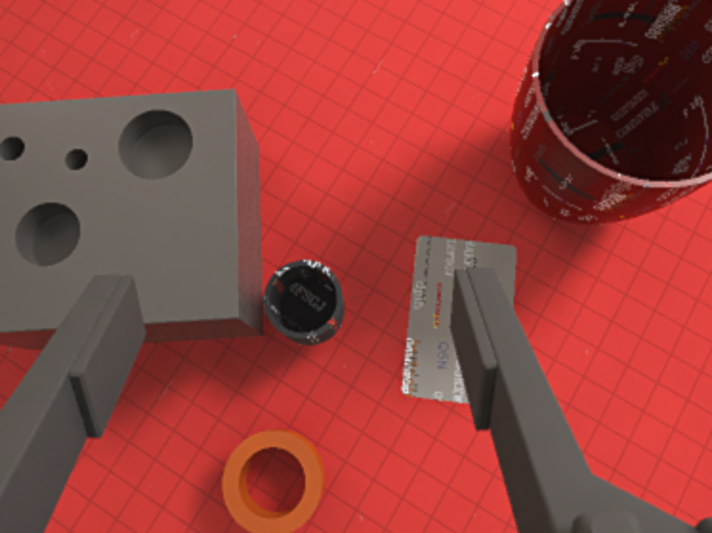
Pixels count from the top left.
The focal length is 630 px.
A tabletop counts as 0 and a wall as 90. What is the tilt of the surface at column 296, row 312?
Roughly 0°

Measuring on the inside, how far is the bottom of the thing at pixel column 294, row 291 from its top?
Roughly 3 centimeters

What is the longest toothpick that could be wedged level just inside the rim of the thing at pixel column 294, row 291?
Roughly 3 centimeters

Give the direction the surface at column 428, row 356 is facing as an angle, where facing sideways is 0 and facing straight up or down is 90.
Roughly 90°

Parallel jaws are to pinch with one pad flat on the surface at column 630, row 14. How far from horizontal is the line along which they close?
Roughly 2°

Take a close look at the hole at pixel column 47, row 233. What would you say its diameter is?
Roughly 3 centimeters

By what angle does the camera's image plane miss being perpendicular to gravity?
Roughly 13°

